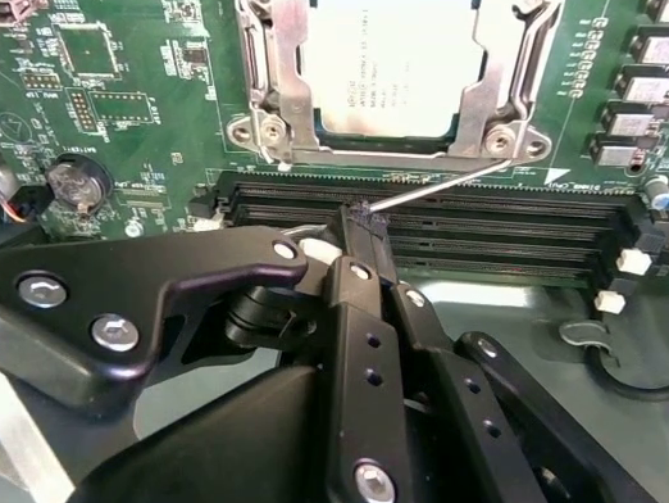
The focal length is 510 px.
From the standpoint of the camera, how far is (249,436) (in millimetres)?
69

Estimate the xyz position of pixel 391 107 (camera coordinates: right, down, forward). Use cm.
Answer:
(1.6, -4.1, 14.8)

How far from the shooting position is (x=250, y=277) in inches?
4.06

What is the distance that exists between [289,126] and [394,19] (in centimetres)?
4.5

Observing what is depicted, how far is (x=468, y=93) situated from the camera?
0.471 feet

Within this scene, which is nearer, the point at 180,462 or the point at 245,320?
the point at 180,462

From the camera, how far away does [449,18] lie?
131 millimetres

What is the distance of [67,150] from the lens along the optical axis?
0.600 feet

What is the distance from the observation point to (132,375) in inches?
2.67

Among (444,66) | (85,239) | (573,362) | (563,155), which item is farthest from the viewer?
(85,239)

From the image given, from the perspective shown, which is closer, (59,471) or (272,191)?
(59,471)

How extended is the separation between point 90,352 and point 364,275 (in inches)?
2.77

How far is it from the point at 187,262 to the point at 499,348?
0.077 m

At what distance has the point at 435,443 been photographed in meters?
0.086

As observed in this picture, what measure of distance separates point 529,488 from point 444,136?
0.109 m

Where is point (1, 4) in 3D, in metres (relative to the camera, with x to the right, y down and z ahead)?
(-0.090, -0.067, 0.135)

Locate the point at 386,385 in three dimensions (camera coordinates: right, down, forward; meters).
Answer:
(0.008, 0.022, 0.082)

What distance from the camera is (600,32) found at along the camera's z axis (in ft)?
0.445

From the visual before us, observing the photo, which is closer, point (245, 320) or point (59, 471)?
point (59, 471)

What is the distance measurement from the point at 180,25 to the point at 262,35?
0.026 meters

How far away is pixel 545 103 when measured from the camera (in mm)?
151

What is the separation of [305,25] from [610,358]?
153mm

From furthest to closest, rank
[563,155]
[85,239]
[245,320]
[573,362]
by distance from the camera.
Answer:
1. [85,239]
2. [573,362]
3. [563,155]
4. [245,320]
